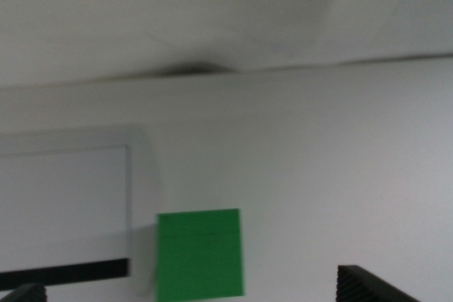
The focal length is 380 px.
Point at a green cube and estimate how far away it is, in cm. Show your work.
Pixel: (197, 251)
Edges: (157, 257), (240, 253)
Size in the image = sqrt((240 - 157)^2 + (257 - 253)^2) = 83 px
Real size: about 5.2 cm
Distance = focal length * real size / size in the image = 380 * 5.2 / 83 = 23.8 cm
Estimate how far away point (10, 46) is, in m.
0.243
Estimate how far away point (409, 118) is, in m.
0.305
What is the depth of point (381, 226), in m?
0.286
